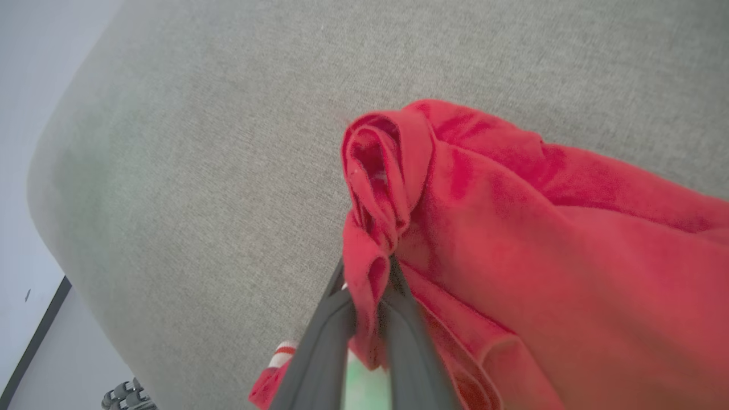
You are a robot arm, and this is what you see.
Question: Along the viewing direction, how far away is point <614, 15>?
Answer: Its depth is about 13.3 centimetres.

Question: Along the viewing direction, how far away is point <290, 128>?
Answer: Its depth is about 17.4 centimetres.

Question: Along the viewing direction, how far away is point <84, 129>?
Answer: Its depth is about 27.1 centimetres.

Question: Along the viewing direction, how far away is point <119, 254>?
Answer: Its depth is about 21.4 centimetres.

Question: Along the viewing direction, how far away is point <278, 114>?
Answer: Its depth is about 18.0 centimetres.

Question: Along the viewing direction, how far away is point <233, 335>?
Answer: Its depth is about 15.9 centimetres.

